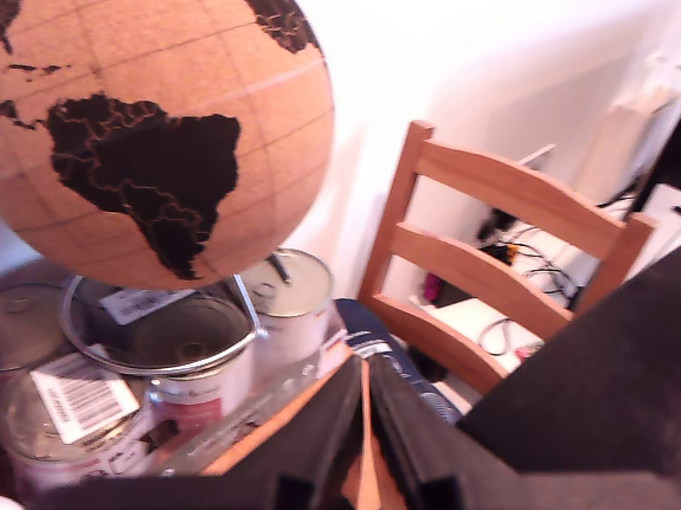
deeper of the cork globe seen at column 143, row 118 and the surface at column 276, row 175 = The surface at column 276, row 175
Euclidean distance the surface at column 257, row 337 to the surface at column 233, row 311 = 3.1 centimetres
the surface at column 122, row 399 z distance from camera = 38.7 centimetres
